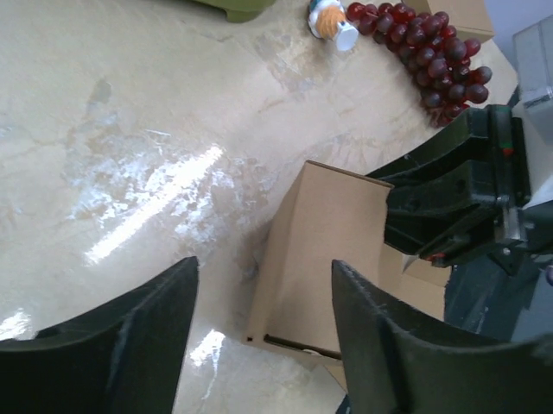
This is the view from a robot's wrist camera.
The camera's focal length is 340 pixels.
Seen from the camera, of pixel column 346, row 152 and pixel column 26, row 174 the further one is pixel column 346, row 152.
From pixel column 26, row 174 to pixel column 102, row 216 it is 0.06 m.
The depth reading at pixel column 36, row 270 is 0.23 m.
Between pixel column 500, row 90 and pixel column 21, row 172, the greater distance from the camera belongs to pixel column 500, row 90.
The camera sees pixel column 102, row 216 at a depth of 0.25 m.
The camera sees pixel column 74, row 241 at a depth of 0.24 m.
